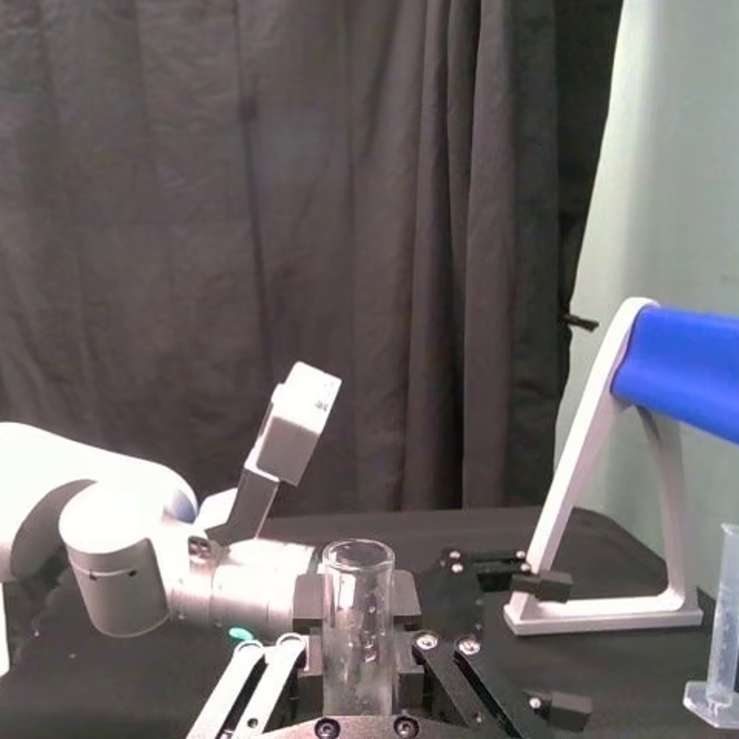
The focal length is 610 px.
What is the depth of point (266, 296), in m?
1.186
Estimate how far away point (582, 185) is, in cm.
102.4
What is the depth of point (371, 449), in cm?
115.4
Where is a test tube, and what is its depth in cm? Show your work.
Location: (354, 670)
Opposite edges: (323, 627), (391, 627)
Size in pixels = 391 - 323 = 68 px
Actual size ≈ 1.6 cm
Depth = focal length × actual size / size in pixels = 610 × 1.6 / 68 = 14.4 cm
